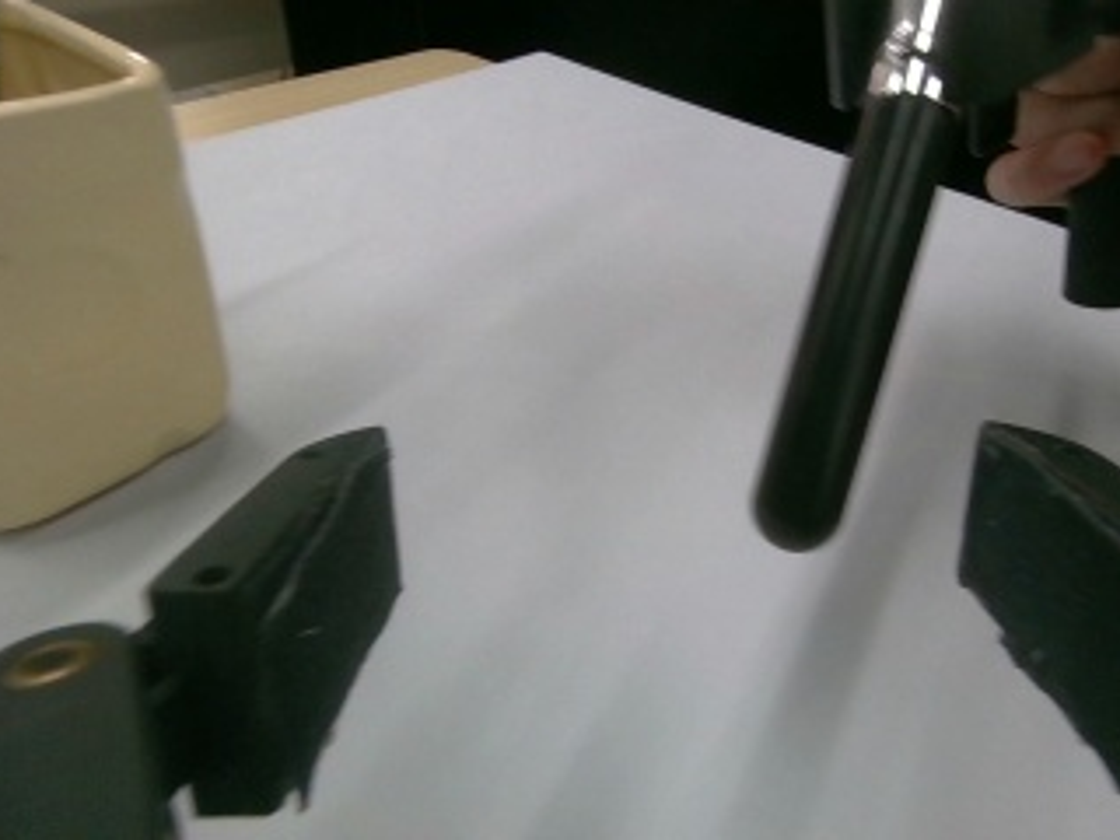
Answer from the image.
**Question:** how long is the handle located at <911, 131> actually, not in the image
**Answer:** About 7.8 centimetres.

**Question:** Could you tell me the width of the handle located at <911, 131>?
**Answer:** About 1.5 centimetres.

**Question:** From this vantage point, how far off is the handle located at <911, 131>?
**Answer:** About 12.5 centimetres.

